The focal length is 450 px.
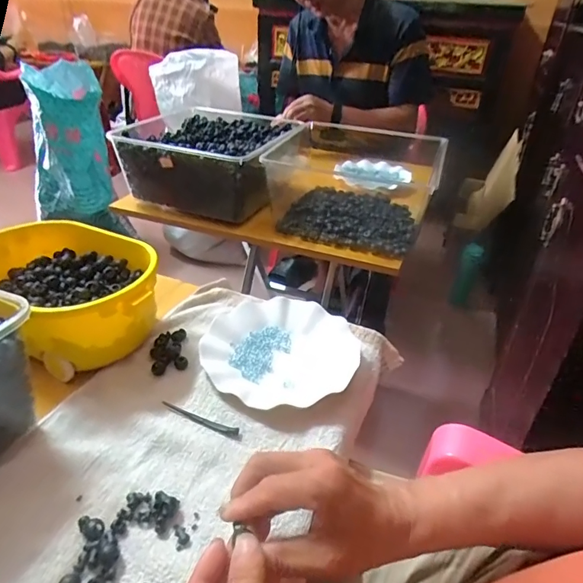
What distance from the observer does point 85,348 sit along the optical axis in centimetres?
47.8

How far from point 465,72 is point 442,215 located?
52.3 cm

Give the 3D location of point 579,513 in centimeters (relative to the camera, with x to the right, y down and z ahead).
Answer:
(21.9, 17.0, 33.8)

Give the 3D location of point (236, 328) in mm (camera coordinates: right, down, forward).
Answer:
(-70, 48, 571)

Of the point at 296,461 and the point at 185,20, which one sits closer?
the point at 296,461

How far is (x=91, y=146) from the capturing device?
1.44 m

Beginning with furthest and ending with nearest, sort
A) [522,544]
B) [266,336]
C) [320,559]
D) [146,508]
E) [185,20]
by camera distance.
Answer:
[185,20]
[266,336]
[146,508]
[522,544]
[320,559]

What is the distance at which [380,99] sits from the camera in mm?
1413

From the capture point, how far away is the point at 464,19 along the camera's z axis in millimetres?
1380

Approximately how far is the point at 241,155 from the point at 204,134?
0.26m

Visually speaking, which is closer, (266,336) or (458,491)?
(458,491)

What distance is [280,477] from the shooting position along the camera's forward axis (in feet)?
1.01

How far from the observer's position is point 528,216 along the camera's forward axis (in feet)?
3.97

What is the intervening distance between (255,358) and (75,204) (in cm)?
126.7

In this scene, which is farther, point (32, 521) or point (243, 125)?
point (243, 125)

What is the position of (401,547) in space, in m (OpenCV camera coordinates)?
(0.080, 0.186, 0.322)

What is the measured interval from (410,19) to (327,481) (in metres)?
1.37

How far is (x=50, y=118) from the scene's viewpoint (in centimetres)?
134.5

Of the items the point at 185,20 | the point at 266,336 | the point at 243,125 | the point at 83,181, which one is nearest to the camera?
the point at 266,336

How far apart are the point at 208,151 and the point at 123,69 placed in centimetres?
134.1

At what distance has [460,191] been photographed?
1702 mm

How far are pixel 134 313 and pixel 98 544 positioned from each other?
0.22 metres

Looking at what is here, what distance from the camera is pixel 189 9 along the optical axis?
68.38 inches
